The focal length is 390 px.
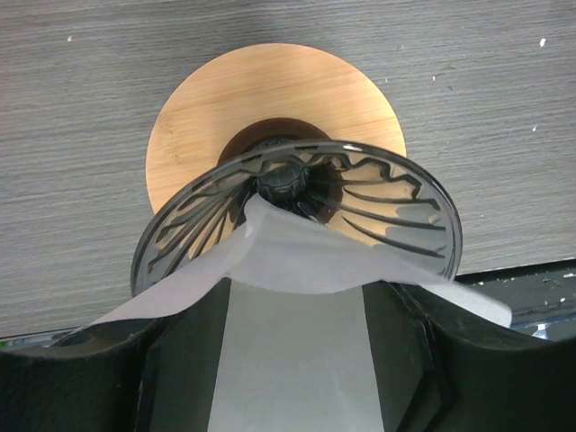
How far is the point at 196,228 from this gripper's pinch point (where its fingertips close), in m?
0.042

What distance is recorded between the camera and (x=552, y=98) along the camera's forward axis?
0.925ft

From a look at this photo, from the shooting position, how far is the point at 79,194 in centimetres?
28.5

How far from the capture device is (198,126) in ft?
0.540

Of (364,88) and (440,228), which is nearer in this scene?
(440,228)

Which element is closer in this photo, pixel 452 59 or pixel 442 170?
pixel 452 59

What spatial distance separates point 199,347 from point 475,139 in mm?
268

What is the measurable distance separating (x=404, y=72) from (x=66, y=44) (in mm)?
219

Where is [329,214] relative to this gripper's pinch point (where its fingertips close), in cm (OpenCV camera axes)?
(1.4, -1.9, 1.1)

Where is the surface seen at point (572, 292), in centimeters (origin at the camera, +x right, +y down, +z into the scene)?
(27.8, 7.4, 36.3)

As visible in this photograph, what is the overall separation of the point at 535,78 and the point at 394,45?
0.367 ft

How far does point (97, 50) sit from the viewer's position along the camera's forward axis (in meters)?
0.247

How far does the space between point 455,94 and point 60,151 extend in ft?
0.919

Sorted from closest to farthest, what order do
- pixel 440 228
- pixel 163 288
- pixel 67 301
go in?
1. pixel 163 288
2. pixel 440 228
3. pixel 67 301

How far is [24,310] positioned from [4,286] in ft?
0.082

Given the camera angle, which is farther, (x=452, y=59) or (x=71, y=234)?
(x=71, y=234)

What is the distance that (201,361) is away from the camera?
10.6 centimetres

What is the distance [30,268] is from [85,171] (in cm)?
9.6

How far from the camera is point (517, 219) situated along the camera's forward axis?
0.324 m

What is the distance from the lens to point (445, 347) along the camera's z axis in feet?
0.219

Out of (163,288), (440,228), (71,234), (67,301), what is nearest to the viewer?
(163,288)

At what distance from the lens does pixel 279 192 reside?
159 mm

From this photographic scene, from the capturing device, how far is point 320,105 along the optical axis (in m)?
0.165

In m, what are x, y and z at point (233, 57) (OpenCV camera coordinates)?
(-0.021, -0.063, 0.155)

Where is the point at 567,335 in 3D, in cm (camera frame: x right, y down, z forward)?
(28.9, 12.3, 38.5)

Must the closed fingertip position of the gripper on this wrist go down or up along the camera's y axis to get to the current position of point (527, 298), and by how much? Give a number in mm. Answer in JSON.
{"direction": "down", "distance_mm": 60}

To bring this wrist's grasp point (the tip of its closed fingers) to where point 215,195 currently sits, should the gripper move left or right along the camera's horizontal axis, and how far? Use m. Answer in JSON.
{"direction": "left", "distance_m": 0.031}
